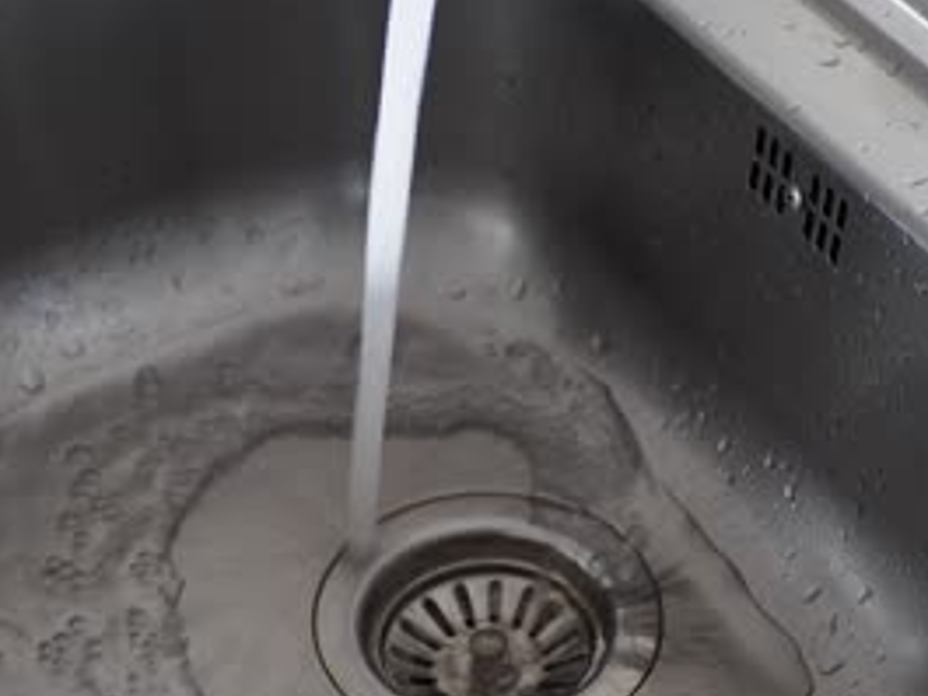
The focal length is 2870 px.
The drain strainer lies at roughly 93.7 cm from the camera.
